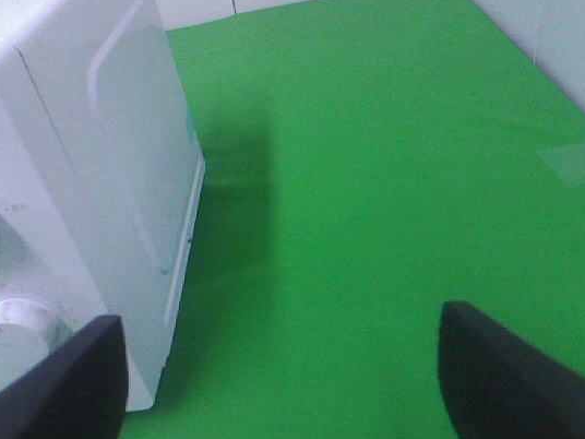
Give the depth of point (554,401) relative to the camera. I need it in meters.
0.08 m.
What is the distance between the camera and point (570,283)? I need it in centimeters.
41 cm.
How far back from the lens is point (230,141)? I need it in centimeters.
63 cm.
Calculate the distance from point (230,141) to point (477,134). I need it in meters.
0.27 m.
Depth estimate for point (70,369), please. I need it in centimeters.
9 cm.
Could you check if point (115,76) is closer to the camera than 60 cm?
Yes.
